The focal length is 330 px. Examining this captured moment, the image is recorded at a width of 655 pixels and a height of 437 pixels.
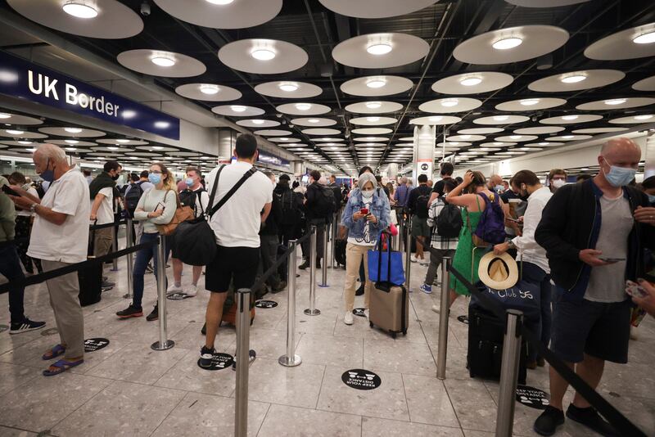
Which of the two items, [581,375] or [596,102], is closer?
[581,375]

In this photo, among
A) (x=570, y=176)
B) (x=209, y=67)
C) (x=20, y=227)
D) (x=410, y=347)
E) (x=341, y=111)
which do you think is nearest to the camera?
(x=410, y=347)

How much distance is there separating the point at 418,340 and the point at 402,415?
129cm

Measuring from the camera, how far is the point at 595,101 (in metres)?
8.95

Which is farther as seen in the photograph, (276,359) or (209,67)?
(209,67)

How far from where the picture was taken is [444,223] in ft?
14.0

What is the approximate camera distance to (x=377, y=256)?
3.59m

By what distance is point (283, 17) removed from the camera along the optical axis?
21.6ft

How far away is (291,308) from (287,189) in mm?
2797

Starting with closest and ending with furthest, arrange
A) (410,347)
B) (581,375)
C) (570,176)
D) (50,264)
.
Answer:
(581,375) < (50,264) < (410,347) < (570,176)

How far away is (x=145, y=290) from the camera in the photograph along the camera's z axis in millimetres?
5012

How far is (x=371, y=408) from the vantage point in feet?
7.82

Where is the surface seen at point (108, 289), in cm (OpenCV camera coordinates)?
(-333, 108, 499)

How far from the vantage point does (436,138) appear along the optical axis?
1772 centimetres

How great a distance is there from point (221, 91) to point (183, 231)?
6.62m

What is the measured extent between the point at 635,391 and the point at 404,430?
213 cm

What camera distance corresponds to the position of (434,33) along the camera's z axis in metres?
7.11

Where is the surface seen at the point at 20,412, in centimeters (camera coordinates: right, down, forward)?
(-212, 134, 226)

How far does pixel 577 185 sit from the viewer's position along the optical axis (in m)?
2.06

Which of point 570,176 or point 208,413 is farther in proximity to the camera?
point 570,176

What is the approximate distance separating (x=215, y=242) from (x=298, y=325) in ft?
5.51

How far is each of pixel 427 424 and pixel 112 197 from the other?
5013mm

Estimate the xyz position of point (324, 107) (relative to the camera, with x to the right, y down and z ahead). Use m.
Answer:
(-0.09, -3.33, 9.85)
